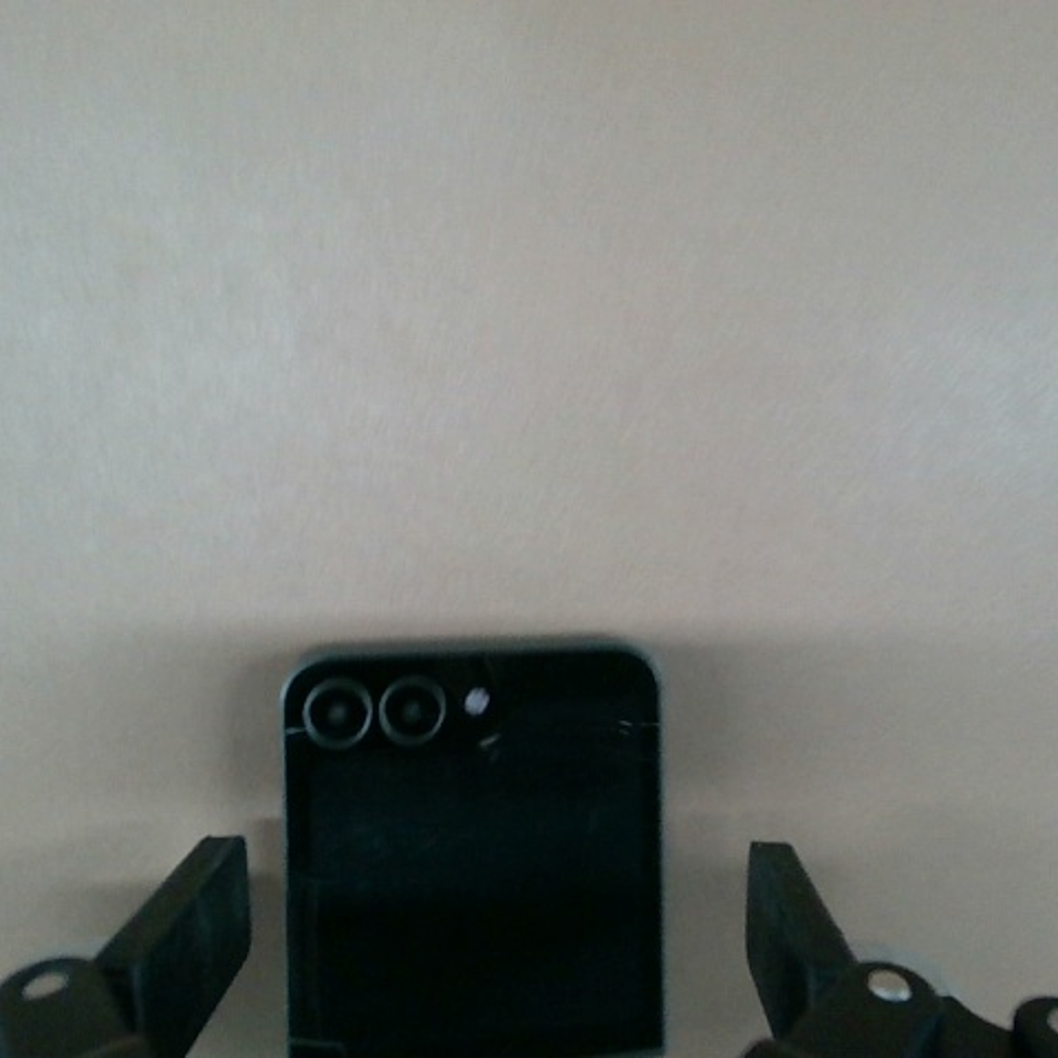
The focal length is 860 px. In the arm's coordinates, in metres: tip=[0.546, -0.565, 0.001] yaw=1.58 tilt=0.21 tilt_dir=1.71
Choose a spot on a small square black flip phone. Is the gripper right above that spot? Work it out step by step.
Small square black flip phone: pixel (474, 862)
Spot straight below the gripper: (499, 861)
Gap right in the image ~ -0.005 m
Gap up in the image ~ 0.001 m
Image right, in the arm's axes = (cos(yaw), sin(yaw)) = (cos(1.58), sin(1.58)) = (-0.009, 1.000)
Image up, in the arm's axes = (-sin(yaw), cos(yaw)) = (-1.000, -0.009)
Move = gap right * image right + gap up * image up = -0.005 * (-0.009, 1.000) + 0.001 * (-1.000, -0.009) = (-0.001, -0.005) m
Goal = tip + move = (0.546, -0.565) + (-0.001, -0.005) = (0.545, -0.570) m
Length of the move = sqrt((-0.001)**2 + (-0.005)**2) = 0.005 m
Lined up (within 0.02 m)? 0.005 < 0.02, so yes
